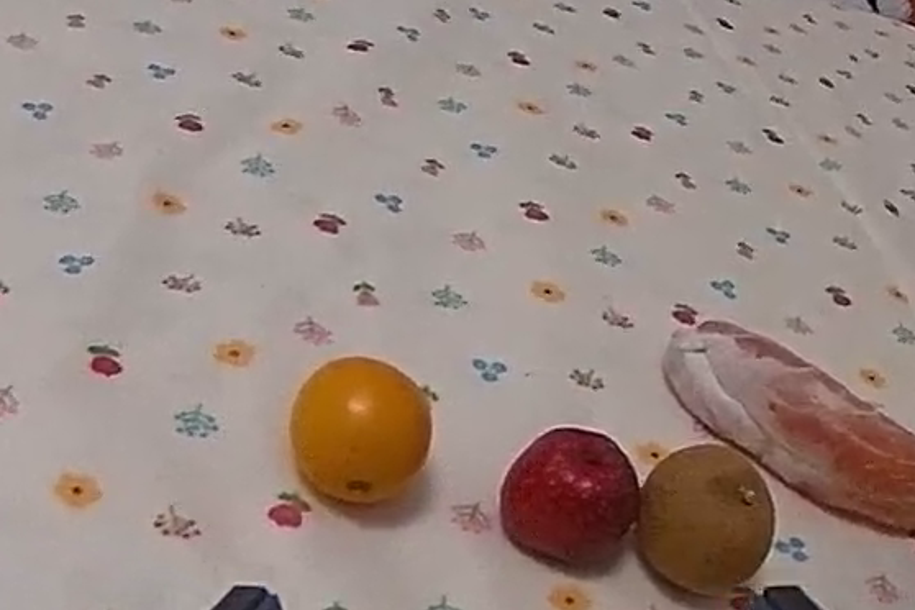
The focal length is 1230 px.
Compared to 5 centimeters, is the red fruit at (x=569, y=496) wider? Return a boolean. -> False
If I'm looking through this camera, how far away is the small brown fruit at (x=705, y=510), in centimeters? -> Looks like 21.8 centimeters.
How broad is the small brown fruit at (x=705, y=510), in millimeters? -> 25 millimeters wide.
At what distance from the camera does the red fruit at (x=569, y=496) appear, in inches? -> Roughly 8.5 inches from the viewpoint.
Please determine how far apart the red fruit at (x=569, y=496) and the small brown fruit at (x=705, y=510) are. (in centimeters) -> Roughly 2.5 centimeters.
